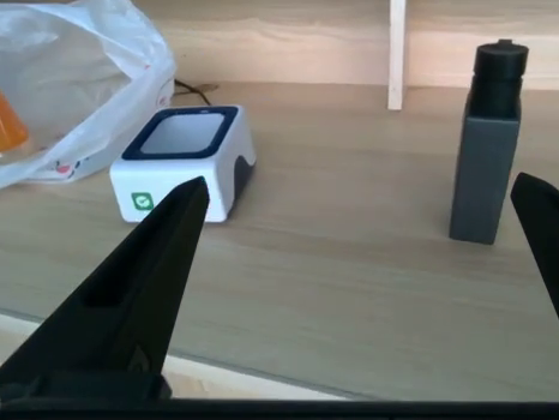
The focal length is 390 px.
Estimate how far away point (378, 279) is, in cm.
28.3
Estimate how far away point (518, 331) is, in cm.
24.1
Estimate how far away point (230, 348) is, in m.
0.25
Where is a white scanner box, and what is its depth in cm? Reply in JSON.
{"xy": [184, 162], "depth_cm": 31.8}
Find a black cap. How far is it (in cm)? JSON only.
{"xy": [500, 61], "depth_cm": 23.6}
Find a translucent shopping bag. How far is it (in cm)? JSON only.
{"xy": [84, 60], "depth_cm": 57.0}
